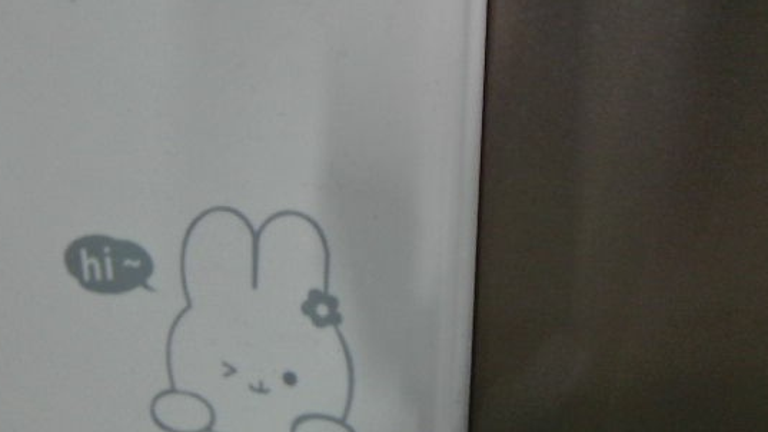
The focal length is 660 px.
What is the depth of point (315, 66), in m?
0.17
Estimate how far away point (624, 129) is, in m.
0.15
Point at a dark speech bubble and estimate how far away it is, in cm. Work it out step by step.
Pixel: (107, 265)
Edge pixels: (108, 236), (108, 292)
Apparent size = 292 - 236 = 56 px
Physical size ≈ 1.5 cm
Distance from the camera = focal length · physical size / apparent size = 660 · 1.5 / 56 = 17.7 cm
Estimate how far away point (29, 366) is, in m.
0.19
